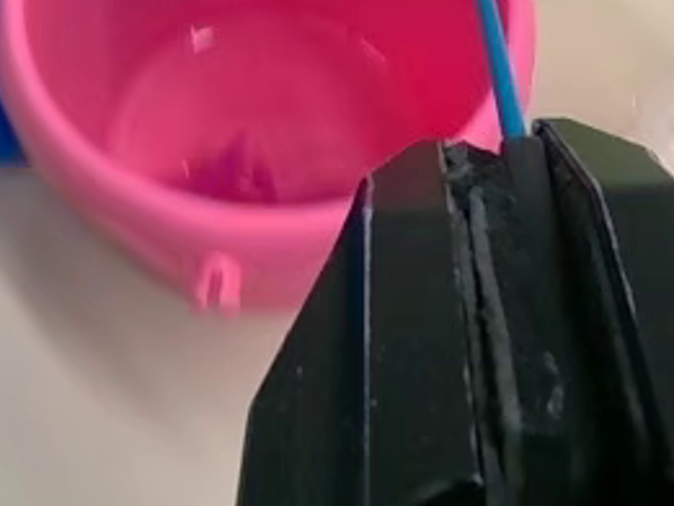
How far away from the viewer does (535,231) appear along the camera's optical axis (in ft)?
0.242

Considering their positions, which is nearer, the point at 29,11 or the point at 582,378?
the point at 582,378

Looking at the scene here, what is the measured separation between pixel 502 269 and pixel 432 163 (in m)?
0.013

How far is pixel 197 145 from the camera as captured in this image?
0.881 feet

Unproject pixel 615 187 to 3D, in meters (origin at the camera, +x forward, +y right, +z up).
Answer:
(0.072, 0.020, 0.005)

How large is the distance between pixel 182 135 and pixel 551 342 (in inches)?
8.39

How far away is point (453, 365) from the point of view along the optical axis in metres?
0.062

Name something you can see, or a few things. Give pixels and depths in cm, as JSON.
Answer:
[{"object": "pink bucket", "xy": [249, 63], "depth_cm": 27.5}]

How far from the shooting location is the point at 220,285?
0.212 meters

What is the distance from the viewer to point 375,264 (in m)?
0.068

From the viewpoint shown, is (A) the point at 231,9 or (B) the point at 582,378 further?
(A) the point at 231,9

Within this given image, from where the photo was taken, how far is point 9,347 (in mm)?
260

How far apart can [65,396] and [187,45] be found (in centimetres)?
9.5

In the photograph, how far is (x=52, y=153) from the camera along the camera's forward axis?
20.0cm

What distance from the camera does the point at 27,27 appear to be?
205 millimetres

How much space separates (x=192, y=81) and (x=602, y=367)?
0.223 metres

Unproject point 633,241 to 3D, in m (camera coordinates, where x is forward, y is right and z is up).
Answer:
(0.067, 0.020, 0.001)
